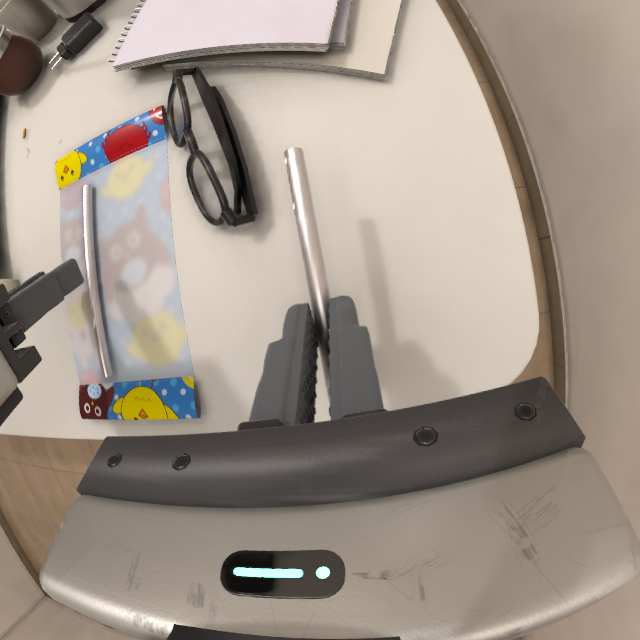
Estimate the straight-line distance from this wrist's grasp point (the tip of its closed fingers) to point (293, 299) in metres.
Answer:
0.07

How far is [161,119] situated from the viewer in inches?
8.16

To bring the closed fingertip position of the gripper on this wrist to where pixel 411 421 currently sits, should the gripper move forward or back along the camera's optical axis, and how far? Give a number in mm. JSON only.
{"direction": "back", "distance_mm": 92}

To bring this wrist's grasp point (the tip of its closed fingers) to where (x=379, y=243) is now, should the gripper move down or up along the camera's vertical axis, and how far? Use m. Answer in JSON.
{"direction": "up", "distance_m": 0.049}

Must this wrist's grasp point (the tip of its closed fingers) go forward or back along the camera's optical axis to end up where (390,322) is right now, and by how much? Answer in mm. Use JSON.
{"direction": "forward", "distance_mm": 58}

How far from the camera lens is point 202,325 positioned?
0.737 ft

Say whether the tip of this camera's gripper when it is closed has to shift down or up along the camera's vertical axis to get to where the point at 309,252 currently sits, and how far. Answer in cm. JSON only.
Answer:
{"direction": "up", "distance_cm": 3.0}

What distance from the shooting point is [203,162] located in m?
0.18

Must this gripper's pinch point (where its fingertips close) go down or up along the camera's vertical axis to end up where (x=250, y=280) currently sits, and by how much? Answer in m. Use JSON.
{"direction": "up", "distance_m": 0.026}

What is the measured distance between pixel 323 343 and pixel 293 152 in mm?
92

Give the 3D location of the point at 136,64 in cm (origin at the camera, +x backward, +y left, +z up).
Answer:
(-18.9, 15.4, 21.4)

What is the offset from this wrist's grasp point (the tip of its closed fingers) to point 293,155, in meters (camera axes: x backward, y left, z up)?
(0.009, 0.014, 0.078)

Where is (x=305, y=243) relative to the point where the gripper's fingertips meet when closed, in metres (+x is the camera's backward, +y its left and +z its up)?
(0.005, 0.008, 0.034)

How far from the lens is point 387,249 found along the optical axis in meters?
0.21

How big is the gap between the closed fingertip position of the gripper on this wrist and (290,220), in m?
0.09

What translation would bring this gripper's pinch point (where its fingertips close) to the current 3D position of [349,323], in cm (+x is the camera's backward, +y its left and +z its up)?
(2.9, -0.9, -0.2)

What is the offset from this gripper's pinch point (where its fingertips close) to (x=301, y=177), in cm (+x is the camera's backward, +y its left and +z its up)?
(0.8, 1.0, 6.6)

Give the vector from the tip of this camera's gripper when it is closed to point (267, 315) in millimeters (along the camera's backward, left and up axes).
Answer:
(-66, 37, 2)
